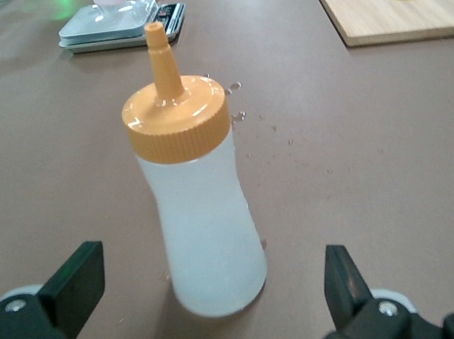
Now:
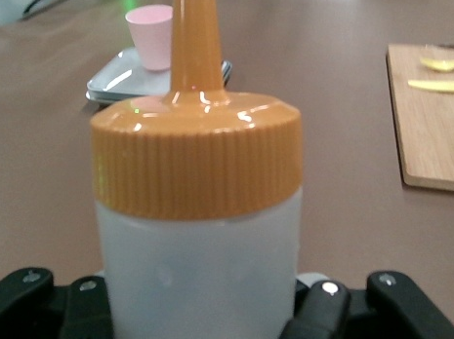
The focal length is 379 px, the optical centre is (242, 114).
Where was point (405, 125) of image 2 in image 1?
[337, 12]
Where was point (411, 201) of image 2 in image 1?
[355, 55]
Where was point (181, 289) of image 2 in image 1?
moved
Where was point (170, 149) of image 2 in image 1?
moved
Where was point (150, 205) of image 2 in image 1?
moved
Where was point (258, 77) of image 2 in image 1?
[209, 11]
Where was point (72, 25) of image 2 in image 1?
[13, 8]
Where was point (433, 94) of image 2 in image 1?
out of view
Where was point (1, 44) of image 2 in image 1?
out of view
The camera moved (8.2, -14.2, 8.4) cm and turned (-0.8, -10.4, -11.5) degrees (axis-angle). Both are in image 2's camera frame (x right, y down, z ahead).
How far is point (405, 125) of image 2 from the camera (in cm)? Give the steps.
Same point in image 1: (337, 12)
Lens distortion: small
Corrected for the turn = (337, 12) rotated by (0.8, 10.4, 11.5) degrees = (436, 29)
Parallax in y = 29 - 125 = -96 px
Pixels from centre = 29 - 114 = -85 px
Depth = (focal length × move down - pixels from centre × move ahead) / parallax = (379 × (-14.2) - (-85) × 8.4) / (-96) = (-5381.8 - (-714)) / (-96) = -4667.8 / (-96) = 48.6 cm
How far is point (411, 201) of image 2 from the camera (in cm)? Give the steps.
Same point in image 1: (355, 55)
Lens distortion: small
Corrected for the turn = (355, 55) rotated by (0.8, 10.4, 11.5) degrees = (446, 78)
Parallax in y = 78 - 201 = -123 px
Pixels from centre = 78 - 114 = -36 px
Depth = (focal length × move down - pixels from centre × move ahead) / parallax = (379 × (-14.2) - (-36) × 8.4) / (-123) = (-5381.8 - (-302.4)) / (-123) = -5079.4 / (-123) = 41.3 cm
